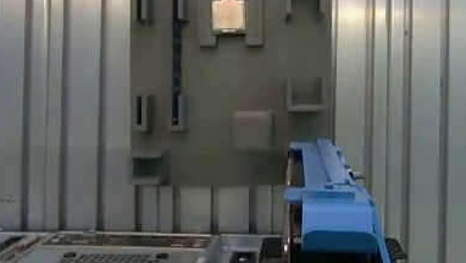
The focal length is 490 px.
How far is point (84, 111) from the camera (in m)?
0.504
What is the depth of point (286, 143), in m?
0.498
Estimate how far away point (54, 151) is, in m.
0.502
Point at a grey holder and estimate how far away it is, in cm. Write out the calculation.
Location: (231, 51)
Opposite edges: (132, 80), (332, 80)
Size in pixels = 332 - 132 = 200 px
Actual size: about 20.6 cm
Distance from the camera = focal length * actual size / size in pixels = 490 * 20.6 / 200 = 50.5 cm
